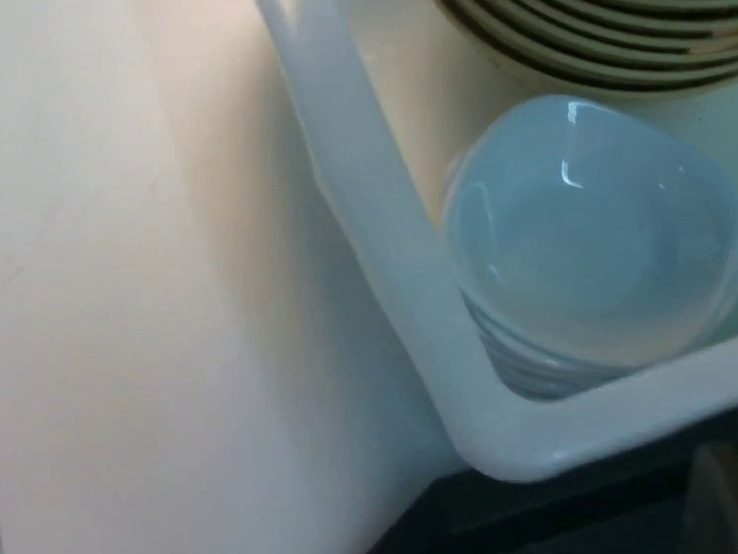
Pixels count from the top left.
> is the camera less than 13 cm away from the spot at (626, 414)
no
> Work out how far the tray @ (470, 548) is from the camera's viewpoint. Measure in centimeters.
approx. 39.2 cm
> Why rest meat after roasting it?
to keep its juices in
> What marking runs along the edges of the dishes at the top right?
dark rim lines
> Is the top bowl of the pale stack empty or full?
The top bowl is empty.
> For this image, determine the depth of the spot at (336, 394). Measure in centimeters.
approx. 44.3 cm
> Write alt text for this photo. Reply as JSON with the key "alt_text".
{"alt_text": "Stacked white bowls and other stacked dishes in a white tray, beside a plain white surface"}
